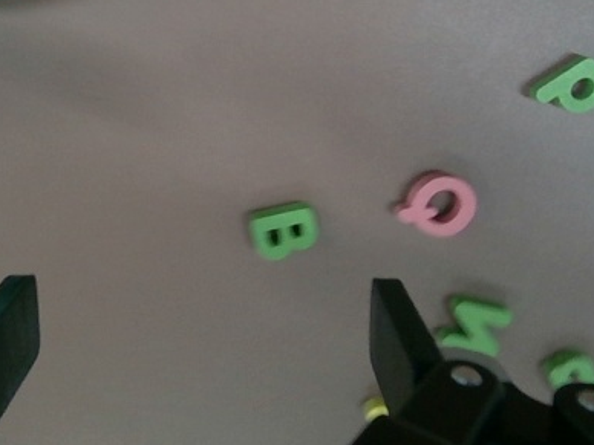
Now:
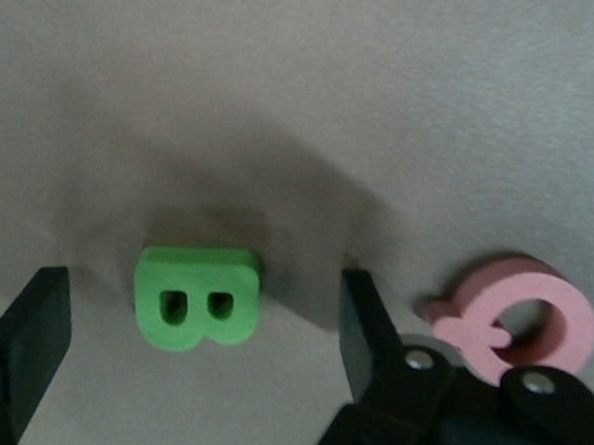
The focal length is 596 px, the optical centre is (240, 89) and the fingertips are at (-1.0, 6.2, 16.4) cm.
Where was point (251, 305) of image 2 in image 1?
[312, 226]
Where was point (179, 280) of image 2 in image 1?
[272, 224]
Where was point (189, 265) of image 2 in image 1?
[276, 215]
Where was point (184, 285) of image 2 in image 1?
[275, 226]
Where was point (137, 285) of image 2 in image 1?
[251, 233]
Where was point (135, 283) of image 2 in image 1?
[250, 232]
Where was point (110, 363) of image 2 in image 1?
[246, 275]
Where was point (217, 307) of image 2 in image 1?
[296, 232]
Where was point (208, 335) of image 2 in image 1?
[293, 247]
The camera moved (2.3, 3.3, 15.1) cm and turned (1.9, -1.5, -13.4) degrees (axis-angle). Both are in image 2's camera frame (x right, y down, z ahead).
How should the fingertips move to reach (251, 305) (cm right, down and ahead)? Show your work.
In image 1: (312, 226)
Lens distortion: small
With the camera's turn undone = (312, 226) rotated by (-1.9, 1.5, 13.4) degrees = (292, 262)
Disparity in y = 262 - 305 = -43 px
Pixels from centre = 262 - 89 = 173 px
Depth = (focal length * move down - pixels from centre * move ahead) / disparity = (596 * 3.3 - 173 * 15.1) / (-43) = (1966.8 - 2612.3) / (-43) = -645.5 / (-43) = 15.0 cm
Right of the camera = (x - centre x) * depth / focal length = (251 - 240) * 15.0 / 596 = 0.3 cm
Down from the camera = (y - centre y) * depth / focal length = (305 - 89) * 15.0 / 596 = 5.4 cm
From the fingertips = (right, down, depth) - fingertips = (0.3, 5.4, 15.0) - (-1.0, 6.2, 16.4) = (1.3, -0.8, -1.4) cm
Would closing now pinch that exact spot? yes
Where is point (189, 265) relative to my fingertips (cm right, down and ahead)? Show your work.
In image 1: (276, 215)
Lens distortion: small
With the camera's turn undone = (276, 215) rotated by (-1.9, 1.5, 13.4) degrees = (259, 243)
Disparity in x = 259 - 189 = 70 px
Pixels from centre = 259 - 240 = 19 px
Depth = (focal length * move right - pixels from centre * move ahead) / disparity = (596 * 2.3 - 19 * 15.1) / 70 = (1370.8 - 286.9) / 70 = 1083.9 / 70 = 15.5 cm
Right of the camera = (x - centre x) * depth / focal length = (189 - 240) * 15.5 / 596 = -1.3 cm
Down from the camera = (y - centre y) * depth / focal length = (265 - 89) * 15.5 / 596 = 4.6 cm
From the fingertips = (right, down, depth) - fingertips = (-1.3, 4.6, 15.5) - (-1.0, 6.2, 16.4) = (-0.3, -1.6, -0.9) cm
Would closing now pinch that exact spot? maybe
